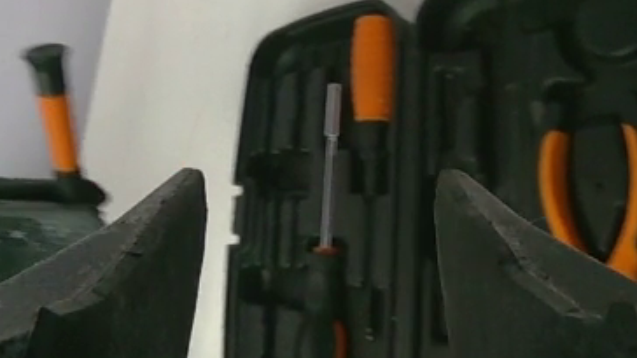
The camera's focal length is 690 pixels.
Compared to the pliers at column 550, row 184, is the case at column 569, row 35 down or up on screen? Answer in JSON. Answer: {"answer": "up"}
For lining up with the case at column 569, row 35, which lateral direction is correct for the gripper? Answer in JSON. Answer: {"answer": "right"}
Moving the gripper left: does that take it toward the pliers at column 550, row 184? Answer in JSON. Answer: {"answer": false}
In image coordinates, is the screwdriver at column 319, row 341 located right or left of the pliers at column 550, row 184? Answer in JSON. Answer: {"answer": "left"}
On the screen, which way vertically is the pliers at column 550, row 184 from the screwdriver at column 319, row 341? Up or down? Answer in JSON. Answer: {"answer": "up"}
